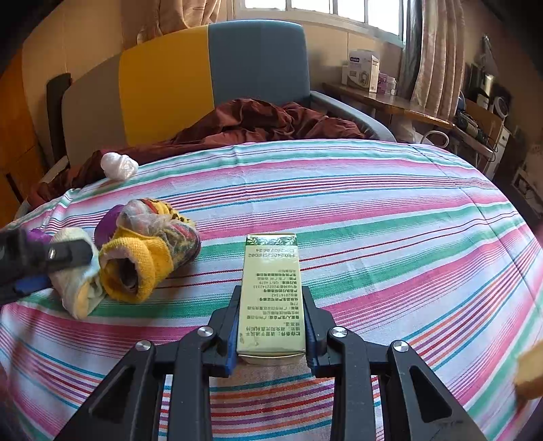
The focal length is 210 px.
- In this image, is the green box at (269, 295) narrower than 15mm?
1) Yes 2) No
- 2)
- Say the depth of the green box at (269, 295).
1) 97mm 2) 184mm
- 1)
